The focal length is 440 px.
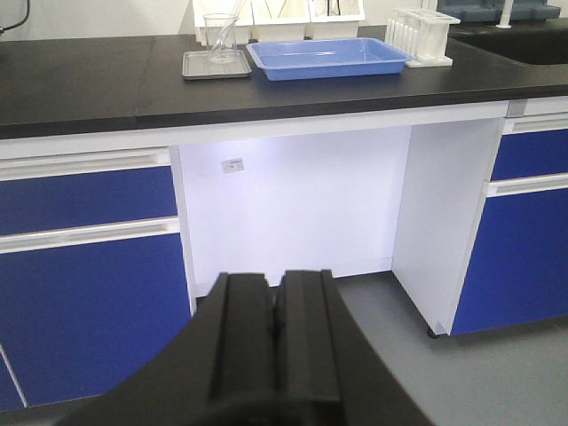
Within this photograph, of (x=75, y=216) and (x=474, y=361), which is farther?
(x=474, y=361)

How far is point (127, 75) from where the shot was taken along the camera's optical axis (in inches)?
36.63

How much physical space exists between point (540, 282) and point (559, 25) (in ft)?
2.79

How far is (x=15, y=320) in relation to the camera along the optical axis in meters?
0.88

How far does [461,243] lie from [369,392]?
110.1cm

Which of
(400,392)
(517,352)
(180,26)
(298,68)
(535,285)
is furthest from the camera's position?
(180,26)

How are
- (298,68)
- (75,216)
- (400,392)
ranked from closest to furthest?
(400,392)
(75,216)
(298,68)

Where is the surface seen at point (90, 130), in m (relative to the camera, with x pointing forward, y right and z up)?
(0.716, -0.302, 0.105)

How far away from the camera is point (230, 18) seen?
98.2cm

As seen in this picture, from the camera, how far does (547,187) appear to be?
98.2 centimetres

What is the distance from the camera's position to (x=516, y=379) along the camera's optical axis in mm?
1149

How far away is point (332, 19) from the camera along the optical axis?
1.20 m

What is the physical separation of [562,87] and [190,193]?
2.941 ft

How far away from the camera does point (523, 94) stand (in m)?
0.83

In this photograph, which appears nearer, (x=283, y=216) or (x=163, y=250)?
(x=163, y=250)

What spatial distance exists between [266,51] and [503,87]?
0.53 metres

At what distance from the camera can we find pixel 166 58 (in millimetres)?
1069

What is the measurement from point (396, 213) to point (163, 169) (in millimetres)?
850

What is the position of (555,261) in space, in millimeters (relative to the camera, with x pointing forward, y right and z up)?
(1105, 707, -168)

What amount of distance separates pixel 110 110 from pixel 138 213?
197 mm

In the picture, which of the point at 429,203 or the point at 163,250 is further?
the point at 429,203

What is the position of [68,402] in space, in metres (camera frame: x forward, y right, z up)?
(1.100, -0.517, -0.522)

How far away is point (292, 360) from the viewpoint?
0.08 metres
